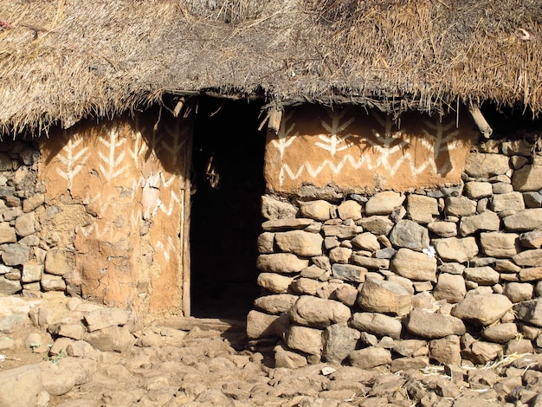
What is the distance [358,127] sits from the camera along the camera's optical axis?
210 inches

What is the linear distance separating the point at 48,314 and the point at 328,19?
136 inches

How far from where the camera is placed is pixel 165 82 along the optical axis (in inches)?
219

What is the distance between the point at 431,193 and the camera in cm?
518

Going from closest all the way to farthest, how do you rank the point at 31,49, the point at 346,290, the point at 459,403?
1. the point at 459,403
2. the point at 346,290
3. the point at 31,49

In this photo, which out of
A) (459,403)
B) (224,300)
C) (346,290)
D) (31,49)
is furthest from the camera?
(224,300)

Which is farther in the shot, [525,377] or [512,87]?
[512,87]

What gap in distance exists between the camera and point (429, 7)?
562 centimetres

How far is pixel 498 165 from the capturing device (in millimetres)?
5094

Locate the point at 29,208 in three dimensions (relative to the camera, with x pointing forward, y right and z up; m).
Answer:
(5.71, -2.07, -0.04)

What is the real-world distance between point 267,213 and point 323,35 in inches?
65.4

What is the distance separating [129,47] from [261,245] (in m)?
2.20

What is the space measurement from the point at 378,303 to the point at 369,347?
32 centimetres

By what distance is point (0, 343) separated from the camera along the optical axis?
5.05 meters

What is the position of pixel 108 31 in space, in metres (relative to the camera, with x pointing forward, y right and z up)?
(6.21, -1.51, 1.60)

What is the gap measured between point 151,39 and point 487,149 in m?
3.11

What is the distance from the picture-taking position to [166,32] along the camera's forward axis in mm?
6180

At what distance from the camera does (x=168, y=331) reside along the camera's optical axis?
584 centimetres

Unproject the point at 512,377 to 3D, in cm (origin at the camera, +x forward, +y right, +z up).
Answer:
(421, 152, -110)

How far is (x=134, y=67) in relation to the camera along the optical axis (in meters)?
5.76

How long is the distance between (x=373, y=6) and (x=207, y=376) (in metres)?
3.37

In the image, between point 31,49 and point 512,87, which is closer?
point 512,87

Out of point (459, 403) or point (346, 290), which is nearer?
point (459, 403)
